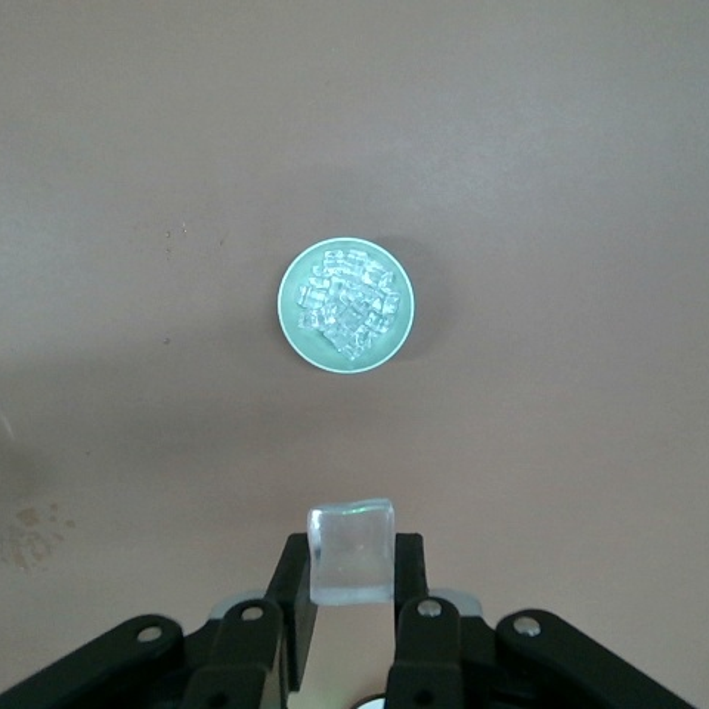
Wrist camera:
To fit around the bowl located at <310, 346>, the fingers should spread 13.3 cm.
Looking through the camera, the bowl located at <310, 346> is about 58.3 cm away.
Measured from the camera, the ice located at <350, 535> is 16.1 cm away.
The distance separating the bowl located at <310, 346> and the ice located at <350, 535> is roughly 43.2 cm.
